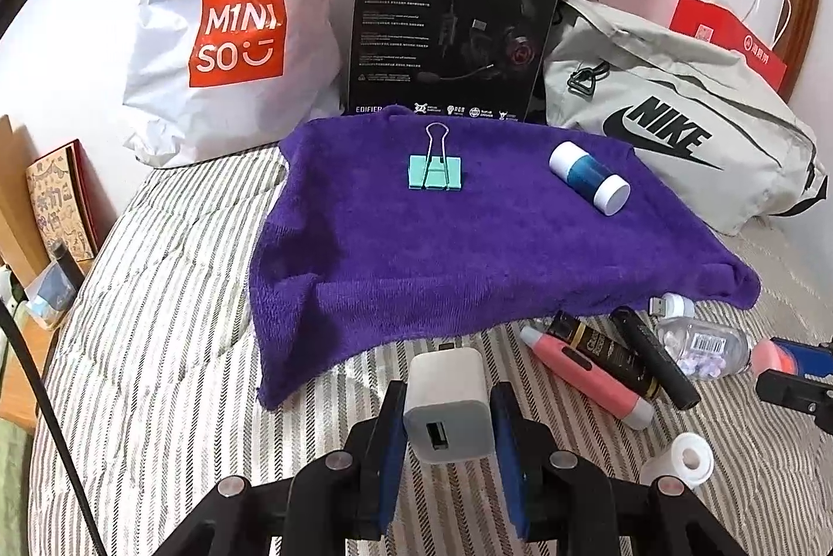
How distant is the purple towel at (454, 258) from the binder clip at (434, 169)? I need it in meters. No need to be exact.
0.09
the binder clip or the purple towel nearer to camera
purple towel
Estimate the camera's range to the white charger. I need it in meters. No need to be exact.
0.10
